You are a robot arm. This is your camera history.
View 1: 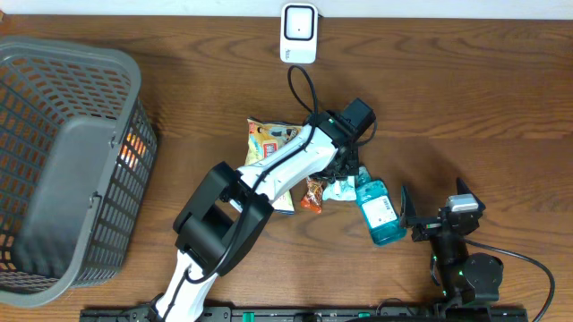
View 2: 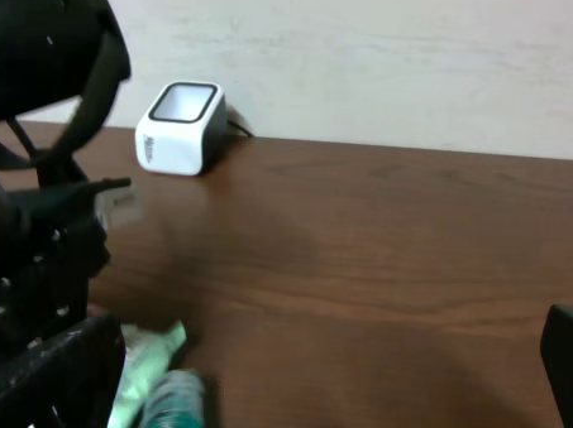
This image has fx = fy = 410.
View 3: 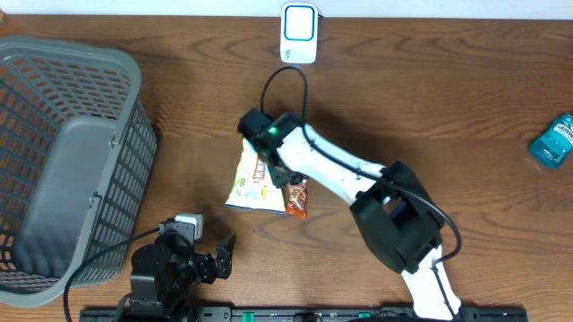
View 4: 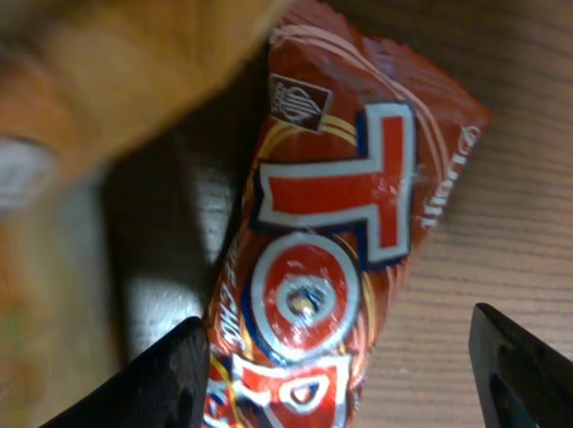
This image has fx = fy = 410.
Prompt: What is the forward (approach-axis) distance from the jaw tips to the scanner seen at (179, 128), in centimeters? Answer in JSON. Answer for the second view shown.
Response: {"value_cm": 40.2}

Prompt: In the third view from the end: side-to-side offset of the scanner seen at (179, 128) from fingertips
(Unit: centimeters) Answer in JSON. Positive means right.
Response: {"right_cm": -17.7}

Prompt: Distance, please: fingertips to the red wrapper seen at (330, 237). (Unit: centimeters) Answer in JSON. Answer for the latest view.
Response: {"value_cm": 2.7}

